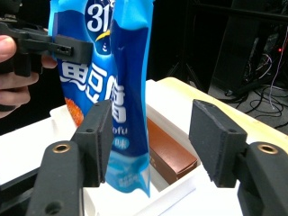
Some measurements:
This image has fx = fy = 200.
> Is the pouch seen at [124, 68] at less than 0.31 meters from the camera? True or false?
True
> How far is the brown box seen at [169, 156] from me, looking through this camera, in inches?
13.4 inches
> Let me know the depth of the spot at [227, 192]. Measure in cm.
34.2 centimeters
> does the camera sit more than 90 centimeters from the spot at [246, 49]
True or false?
True
